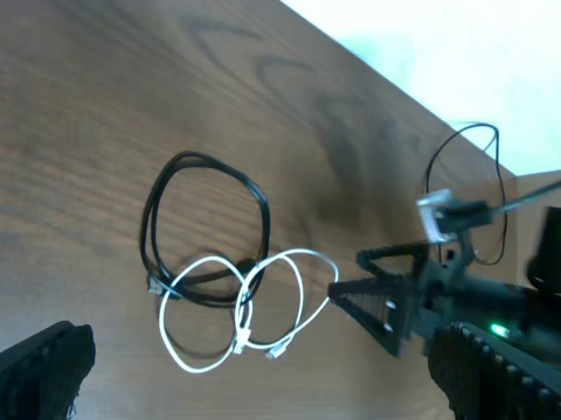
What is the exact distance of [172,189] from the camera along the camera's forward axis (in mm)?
363

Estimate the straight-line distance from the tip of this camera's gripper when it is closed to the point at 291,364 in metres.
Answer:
0.38

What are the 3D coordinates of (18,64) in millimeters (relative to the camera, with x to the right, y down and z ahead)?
(-206, -114, 286)

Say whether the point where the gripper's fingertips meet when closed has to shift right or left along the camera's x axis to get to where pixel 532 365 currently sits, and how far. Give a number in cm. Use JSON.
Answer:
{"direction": "right", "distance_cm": 5.3}

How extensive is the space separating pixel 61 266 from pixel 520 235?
0.98 m

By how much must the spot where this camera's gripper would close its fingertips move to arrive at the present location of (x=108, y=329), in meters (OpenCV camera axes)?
(-0.141, 0.067, 0.218)

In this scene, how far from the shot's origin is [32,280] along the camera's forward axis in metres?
0.28

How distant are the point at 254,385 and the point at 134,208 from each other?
227 millimetres

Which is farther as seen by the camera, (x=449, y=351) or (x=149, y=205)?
(x=149, y=205)

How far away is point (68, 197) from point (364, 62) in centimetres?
46.6

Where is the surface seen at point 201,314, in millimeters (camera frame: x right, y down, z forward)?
(-79, 103, 372)

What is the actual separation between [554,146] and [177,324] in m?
0.82

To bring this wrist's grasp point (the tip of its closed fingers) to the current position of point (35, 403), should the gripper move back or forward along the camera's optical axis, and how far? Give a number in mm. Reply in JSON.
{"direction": "back", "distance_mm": 19}

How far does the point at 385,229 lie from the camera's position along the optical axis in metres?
0.58

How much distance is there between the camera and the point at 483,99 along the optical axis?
0.66 m

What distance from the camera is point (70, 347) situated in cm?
8.6

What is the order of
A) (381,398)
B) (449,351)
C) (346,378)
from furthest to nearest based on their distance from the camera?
(381,398), (346,378), (449,351)

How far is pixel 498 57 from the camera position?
0.55 m

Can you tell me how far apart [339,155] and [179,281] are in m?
0.29

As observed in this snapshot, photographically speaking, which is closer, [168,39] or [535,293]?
[535,293]

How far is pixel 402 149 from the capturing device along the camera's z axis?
635 mm

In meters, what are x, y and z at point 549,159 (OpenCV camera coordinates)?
(0.590, -0.112, 0.852)

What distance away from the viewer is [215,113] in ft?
1.32

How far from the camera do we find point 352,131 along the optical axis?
0.55 metres

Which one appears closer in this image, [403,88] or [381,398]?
[381,398]

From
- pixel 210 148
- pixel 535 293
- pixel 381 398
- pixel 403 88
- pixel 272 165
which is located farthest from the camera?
pixel 403 88

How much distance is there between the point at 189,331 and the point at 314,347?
176 millimetres
